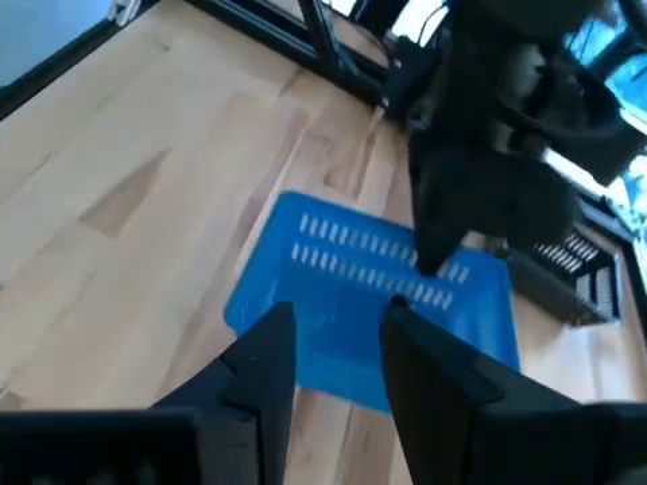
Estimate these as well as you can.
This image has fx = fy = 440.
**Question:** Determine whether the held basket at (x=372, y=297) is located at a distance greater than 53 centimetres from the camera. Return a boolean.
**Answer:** False

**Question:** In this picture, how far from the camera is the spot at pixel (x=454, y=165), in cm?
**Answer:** 22.9 centimetres

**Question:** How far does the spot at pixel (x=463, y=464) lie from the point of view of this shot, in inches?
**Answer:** 2.6 inches

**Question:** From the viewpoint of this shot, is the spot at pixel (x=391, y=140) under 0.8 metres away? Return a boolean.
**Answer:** True

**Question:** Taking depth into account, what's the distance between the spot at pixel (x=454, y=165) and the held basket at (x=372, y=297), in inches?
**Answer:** 4.1 inches

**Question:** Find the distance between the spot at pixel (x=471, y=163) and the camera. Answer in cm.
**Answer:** 22.7 centimetres

